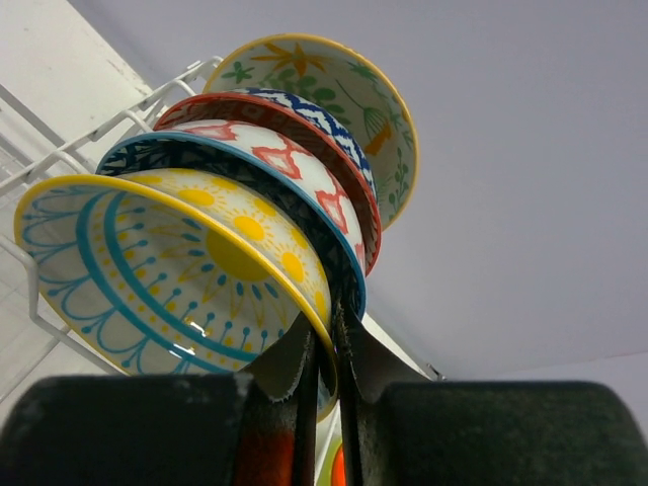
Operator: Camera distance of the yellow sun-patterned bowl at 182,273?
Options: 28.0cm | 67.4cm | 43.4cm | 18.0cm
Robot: 18.0cm
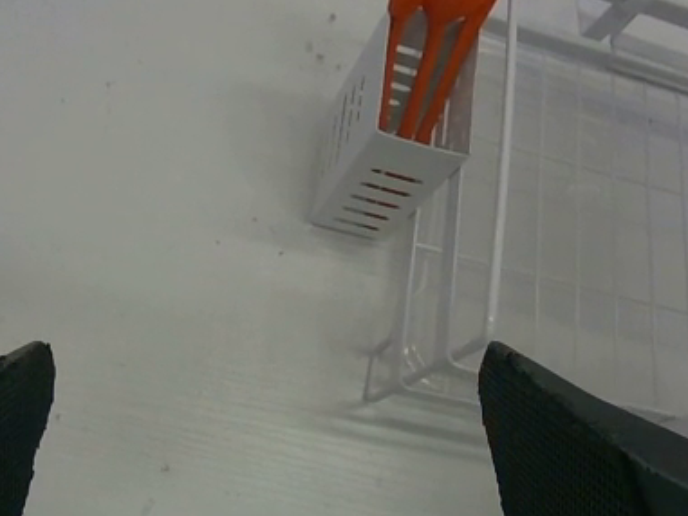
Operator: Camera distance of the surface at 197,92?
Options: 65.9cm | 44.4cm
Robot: 44.4cm
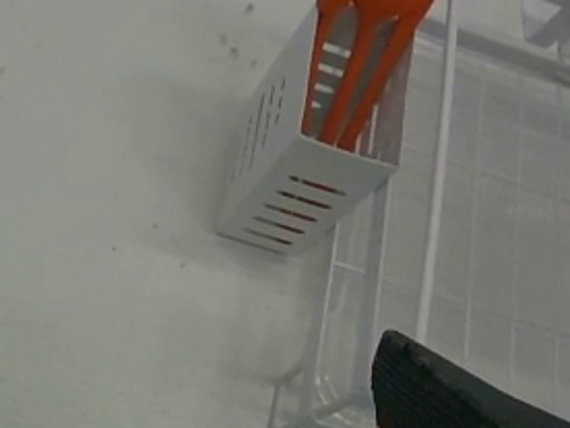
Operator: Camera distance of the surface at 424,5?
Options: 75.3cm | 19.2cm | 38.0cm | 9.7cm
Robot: 38.0cm
